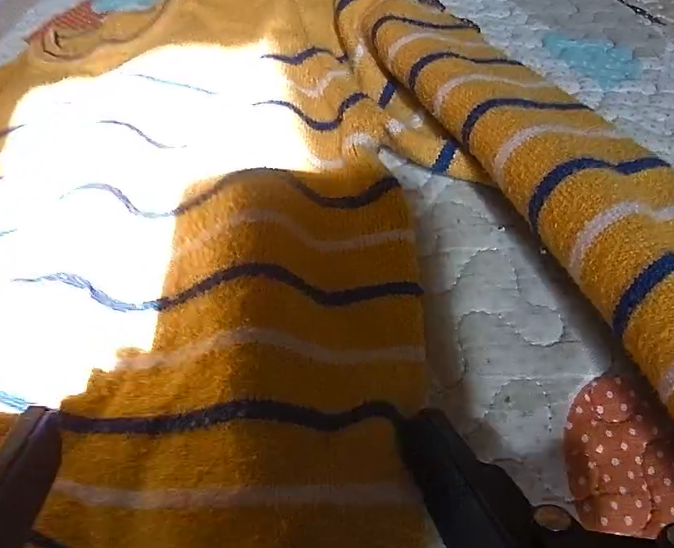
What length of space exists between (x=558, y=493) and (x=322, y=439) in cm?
6.3

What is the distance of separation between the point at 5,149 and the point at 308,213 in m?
0.19

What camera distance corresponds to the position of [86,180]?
0.621ft

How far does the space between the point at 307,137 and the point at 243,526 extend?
0.13 metres

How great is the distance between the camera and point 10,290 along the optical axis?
0.16 meters

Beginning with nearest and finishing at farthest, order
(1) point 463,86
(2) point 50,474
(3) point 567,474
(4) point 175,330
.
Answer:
(2) point 50,474 → (3) point 567,474 → (4) point 175,330 → (1) point 463,86

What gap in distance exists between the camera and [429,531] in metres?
0.11

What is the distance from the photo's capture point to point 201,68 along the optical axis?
0.23 metres

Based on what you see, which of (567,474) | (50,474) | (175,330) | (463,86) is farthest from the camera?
(463,86)

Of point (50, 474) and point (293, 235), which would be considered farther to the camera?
point (293, 235)

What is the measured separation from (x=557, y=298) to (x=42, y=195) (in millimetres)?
206

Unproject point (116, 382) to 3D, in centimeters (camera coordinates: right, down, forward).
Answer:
(-6.1, 3.1, 13.0)

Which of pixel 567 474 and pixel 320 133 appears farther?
pixel 320 133

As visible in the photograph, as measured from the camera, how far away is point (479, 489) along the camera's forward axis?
0.09 meters

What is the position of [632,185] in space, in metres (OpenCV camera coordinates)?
(0.088, -0.025, 0.128)

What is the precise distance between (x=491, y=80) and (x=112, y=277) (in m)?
0.15

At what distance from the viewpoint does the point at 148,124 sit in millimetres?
203

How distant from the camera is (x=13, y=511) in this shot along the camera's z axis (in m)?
0.07

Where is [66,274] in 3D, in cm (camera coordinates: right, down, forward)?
(-9.4, 0.0, 15.8)

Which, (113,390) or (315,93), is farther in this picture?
(315,93)

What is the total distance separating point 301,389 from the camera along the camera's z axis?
12.2 cm

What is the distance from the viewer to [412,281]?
146mm

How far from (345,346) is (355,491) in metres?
0.04
